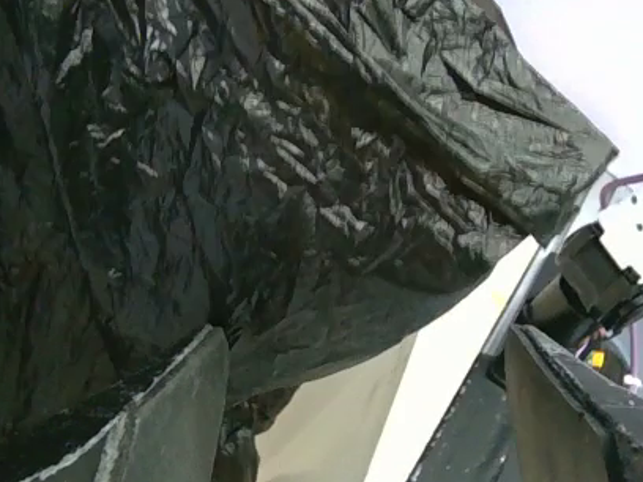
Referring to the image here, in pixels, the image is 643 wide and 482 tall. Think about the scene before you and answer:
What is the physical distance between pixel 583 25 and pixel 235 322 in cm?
77.0

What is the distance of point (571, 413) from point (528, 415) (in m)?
0.02

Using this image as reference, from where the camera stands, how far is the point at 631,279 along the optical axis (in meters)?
0.53

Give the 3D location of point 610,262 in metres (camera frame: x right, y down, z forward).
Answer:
(0.239, 0.018, 0.545)

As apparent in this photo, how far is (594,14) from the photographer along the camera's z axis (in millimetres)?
776

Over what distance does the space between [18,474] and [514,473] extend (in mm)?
543

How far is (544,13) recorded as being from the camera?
808mm

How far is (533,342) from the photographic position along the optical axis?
0.12 m

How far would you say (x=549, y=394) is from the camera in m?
0.10

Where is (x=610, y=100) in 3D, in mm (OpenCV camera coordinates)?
(359, -175, 822)

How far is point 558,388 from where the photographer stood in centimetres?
10.0

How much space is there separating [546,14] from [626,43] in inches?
3.95

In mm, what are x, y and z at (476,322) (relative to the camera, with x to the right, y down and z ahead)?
(149, 77, 642)

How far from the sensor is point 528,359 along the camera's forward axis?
11.8 centimetres

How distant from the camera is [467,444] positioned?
0.56m

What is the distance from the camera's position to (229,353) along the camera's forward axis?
5.53 inches
